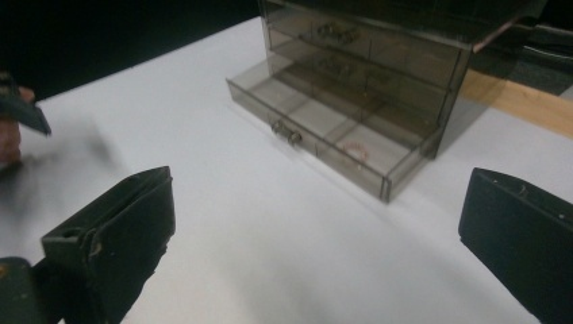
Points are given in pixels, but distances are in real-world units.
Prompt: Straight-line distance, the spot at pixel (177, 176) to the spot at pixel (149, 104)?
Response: Estimated: 5.8 in.

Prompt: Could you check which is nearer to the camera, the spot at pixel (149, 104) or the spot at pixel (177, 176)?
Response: The spot at pixel (177, 176).

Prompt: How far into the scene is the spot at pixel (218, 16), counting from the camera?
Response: The depth is 21.7 in.

